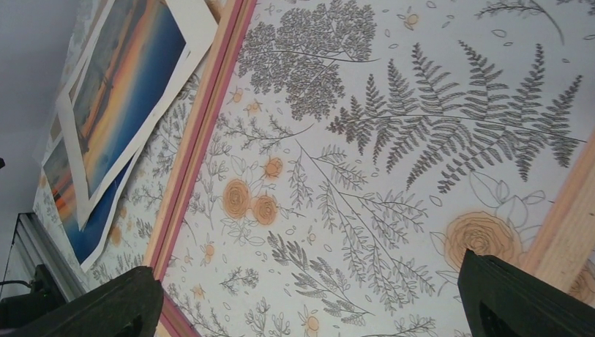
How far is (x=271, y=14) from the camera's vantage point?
311 mm

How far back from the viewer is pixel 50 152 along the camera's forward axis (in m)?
0.632

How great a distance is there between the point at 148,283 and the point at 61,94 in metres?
0.716

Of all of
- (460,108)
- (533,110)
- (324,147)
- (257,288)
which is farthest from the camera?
(257,288)

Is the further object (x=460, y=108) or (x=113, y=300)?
(x=460, y=108)

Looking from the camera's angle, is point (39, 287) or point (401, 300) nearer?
point (401, 300)

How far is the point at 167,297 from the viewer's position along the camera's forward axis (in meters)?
0.369

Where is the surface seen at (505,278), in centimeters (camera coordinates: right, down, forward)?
(5.2, 2.7, 7.7)

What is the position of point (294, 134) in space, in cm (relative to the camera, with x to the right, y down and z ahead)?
(-0.2, -3.0, 27.8)

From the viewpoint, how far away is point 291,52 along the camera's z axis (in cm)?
28.9

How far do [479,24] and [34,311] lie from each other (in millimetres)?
721

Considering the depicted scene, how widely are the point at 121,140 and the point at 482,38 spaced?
0.461 metres

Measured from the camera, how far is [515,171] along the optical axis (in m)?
0.178

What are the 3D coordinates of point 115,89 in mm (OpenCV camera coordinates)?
(-282, -124, 492)

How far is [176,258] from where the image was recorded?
14.35 inches

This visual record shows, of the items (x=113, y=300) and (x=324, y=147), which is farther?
(x=324, y=147)

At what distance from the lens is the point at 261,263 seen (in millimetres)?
286

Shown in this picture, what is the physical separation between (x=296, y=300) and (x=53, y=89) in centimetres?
76.2

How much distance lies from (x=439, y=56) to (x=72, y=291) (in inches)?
24.98

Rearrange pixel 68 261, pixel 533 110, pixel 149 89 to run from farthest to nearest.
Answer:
pixel 68 261 → pixel 149 89 → pixel 533 110

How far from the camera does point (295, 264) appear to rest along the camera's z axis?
0.264 metres

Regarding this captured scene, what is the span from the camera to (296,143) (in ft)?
0.904

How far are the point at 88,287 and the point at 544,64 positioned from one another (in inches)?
24.64
